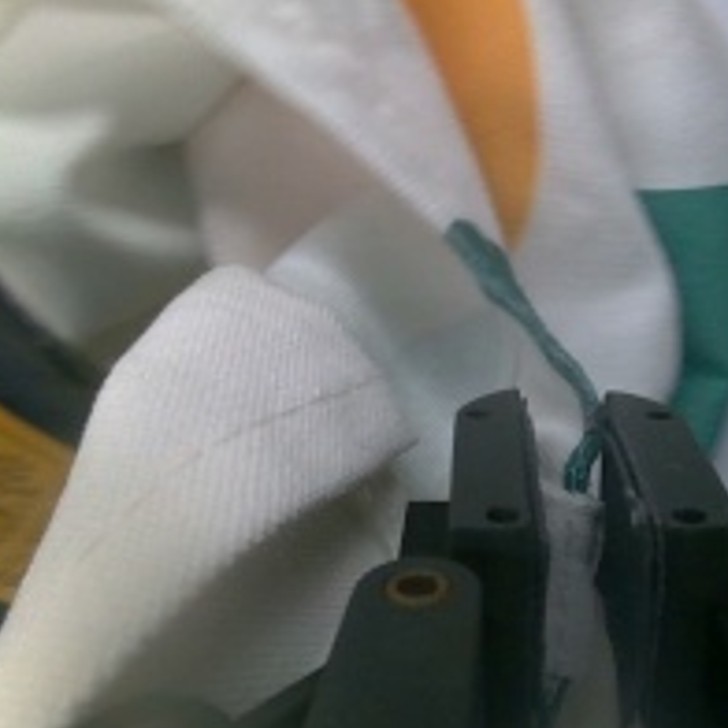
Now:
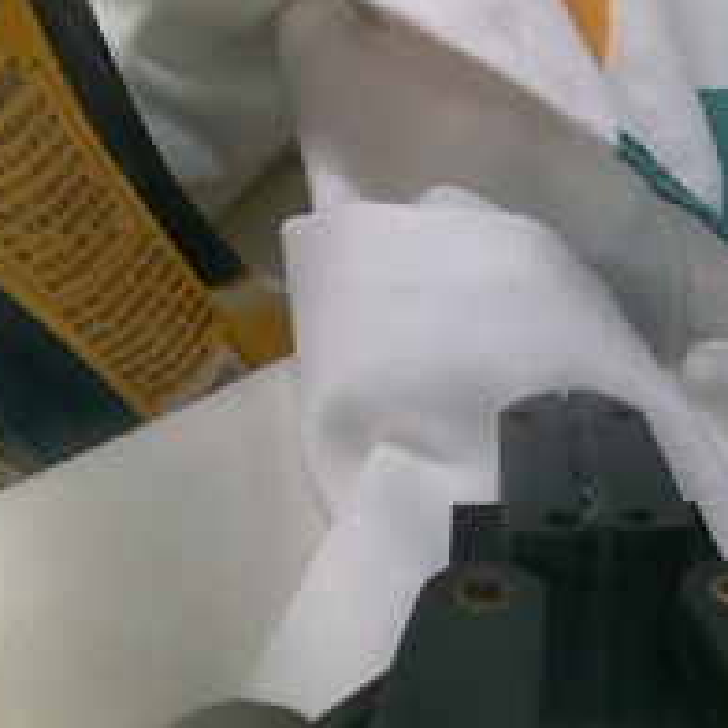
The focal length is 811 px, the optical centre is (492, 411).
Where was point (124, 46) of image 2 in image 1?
[43, 206]
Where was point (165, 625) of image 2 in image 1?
out of view
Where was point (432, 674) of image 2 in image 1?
on the gripper
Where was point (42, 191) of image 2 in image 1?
out of view
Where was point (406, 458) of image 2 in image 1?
hidden
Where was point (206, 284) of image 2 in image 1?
hidden
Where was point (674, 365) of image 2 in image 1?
hidden
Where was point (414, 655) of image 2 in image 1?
on the gripper
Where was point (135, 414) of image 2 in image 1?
hidden
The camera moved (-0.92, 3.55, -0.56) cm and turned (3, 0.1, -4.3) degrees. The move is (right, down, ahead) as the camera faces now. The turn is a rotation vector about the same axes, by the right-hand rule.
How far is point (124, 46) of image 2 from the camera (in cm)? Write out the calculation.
Match in image 1: (43, 206)
Lens distortion: small
Without the rotation = (43, 206) rotated by (-3, -0.1, 4.3) degrees = (62, 218)
Disparity in y = 218 − 46 = 172 px
Pixels from centre = 218 − 411 = -193 px
Depth = (focal length × move down − pixels from centre × move ahead) ÷ disparity = (811 × 3.55 − (-193) × (-0.56)) ÷ 172 = (2879.05 − 108.08) ÷ 172 = 2770.97 ÷ 172 = 16.1 cm
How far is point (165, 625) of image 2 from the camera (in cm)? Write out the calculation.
Match in image 1: out of view, so can't triangulate
Depth by eye ≈ 11.0 cm
